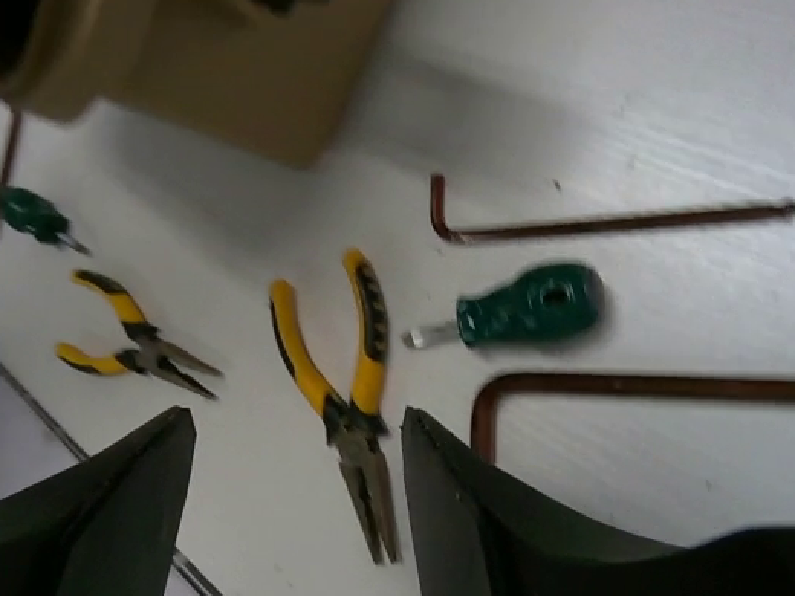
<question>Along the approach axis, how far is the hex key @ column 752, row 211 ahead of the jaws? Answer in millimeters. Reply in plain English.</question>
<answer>Looking down the gripper's axis, the fingertips are behind the hex key @ column 752, row 211 by 103 millimeters.</answer>
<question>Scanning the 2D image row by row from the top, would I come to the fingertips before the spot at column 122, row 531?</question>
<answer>Yes.</answer>
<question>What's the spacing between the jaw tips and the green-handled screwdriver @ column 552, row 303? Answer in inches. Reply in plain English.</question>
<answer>The green-handled screwdriver @ column 552, row 303 lies roughly 5.5 inches from the fingertips.</answer>
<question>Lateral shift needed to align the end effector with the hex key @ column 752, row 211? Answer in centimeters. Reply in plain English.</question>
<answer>The sideways correction needed to align the end effector with the hex key @ column 752, row 211 is 16.8 centimeters to the right.</answer>
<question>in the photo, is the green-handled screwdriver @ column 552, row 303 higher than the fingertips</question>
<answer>Yes.</answer>
